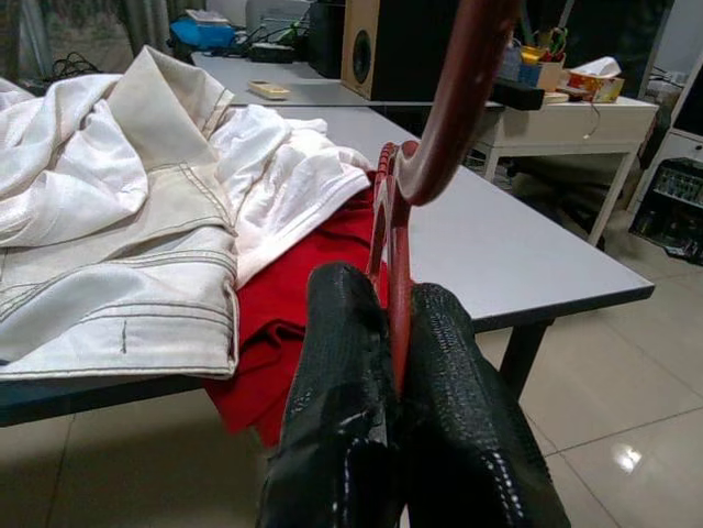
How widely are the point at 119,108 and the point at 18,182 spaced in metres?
0.12

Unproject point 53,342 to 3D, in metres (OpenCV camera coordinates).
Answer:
(-0.145, 0.039, 0.210)

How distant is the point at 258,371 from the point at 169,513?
79.1 cm

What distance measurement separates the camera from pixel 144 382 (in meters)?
0.24

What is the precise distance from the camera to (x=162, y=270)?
0.24 metres

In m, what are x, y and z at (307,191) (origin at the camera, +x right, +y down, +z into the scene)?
(-0.040, -0.058, 0.373)

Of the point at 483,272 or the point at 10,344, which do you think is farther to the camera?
the point at 483,272

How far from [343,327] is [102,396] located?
227 millimetres

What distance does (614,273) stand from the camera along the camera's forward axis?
39.7 centimetres

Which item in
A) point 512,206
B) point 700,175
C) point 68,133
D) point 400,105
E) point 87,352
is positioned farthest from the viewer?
point 700,175

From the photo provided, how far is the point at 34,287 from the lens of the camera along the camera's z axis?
0.23 m

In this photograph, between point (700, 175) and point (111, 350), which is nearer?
point (111, 350)

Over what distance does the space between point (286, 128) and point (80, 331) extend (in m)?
0.25

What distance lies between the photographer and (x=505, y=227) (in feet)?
1.50

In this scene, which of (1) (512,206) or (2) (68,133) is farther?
(1) (512,206)

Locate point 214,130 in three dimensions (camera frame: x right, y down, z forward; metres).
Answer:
(-0.141, -0.132, 0.443)

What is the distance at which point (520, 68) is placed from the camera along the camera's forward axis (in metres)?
1.06

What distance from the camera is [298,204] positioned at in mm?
372

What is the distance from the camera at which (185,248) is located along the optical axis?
26.8 centimetres

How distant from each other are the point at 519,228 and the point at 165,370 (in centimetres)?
37.2

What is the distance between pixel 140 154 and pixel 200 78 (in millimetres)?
118

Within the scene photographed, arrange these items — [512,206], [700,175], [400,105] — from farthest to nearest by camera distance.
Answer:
[700,175] > [400,105] > [512,206]

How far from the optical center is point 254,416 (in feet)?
0.81
